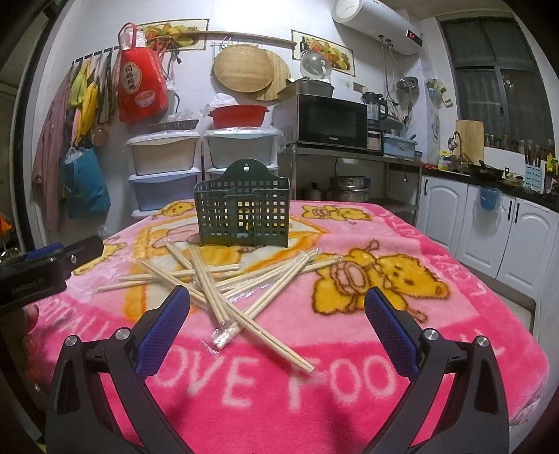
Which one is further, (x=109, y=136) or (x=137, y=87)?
(x=109, y=136)

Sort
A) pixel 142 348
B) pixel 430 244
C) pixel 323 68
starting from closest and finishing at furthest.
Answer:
pixel 142 348 → pixel 430 244 → pixel 323 68

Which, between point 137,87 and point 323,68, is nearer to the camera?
point 137,87

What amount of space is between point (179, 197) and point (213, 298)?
2.612 ft

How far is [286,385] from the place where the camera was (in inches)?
5.24

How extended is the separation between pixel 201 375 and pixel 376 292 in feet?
0.486

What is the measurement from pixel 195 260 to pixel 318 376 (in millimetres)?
229

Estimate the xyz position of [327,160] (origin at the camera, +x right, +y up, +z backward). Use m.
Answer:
(0.367, 0.500, -1.473)

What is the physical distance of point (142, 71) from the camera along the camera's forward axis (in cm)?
64.4

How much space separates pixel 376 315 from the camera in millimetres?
91

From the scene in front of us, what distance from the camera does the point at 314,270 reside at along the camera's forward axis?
311mm

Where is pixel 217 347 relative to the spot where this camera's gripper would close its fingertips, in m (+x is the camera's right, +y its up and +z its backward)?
(-0.056, -0.071, -0.039)

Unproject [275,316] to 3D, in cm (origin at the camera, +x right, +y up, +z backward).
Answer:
(-0.2, -9.3, -21.6)

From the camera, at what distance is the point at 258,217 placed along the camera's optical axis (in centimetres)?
38.2

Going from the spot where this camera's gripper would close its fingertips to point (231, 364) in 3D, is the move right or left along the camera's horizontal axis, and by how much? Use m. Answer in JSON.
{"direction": "left", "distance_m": 0.040}

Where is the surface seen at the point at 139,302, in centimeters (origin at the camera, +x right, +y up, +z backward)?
(-17.5, -9.3, -22.1)

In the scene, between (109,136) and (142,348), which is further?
(109,136)

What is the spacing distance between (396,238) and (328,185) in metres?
1.130

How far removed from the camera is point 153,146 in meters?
0.754

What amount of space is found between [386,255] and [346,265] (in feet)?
0.303

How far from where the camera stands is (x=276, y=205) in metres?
0.373

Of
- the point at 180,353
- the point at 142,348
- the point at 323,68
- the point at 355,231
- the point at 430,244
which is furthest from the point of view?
the point at 323,68

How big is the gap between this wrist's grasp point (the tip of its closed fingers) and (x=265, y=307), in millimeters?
114

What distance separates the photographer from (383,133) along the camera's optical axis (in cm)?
121.0

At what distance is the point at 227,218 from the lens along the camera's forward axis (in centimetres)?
38.5

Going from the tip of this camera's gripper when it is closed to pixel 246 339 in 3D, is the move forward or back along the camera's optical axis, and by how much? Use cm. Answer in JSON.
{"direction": "forward", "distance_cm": 5.3}

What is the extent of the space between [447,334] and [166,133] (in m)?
1.024
